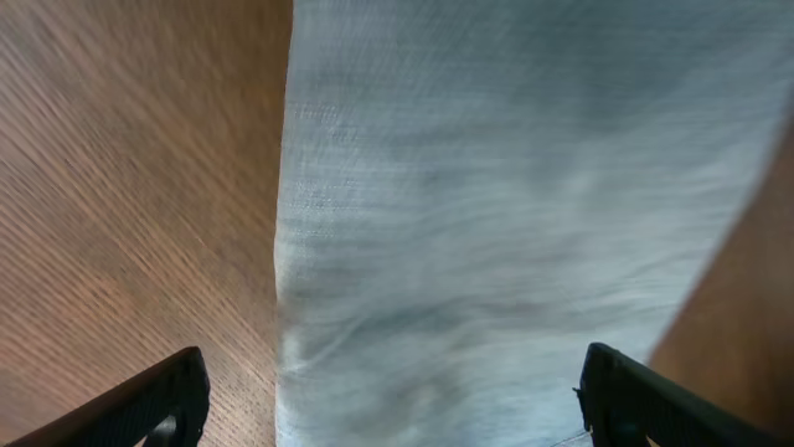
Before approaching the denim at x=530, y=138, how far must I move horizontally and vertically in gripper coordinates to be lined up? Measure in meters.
0.050 m to the right, 0.034 m up

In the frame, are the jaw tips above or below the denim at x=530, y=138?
below

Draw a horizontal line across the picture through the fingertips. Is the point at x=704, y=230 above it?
yes

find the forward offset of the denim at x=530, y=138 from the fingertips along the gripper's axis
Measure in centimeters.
8.0 cm

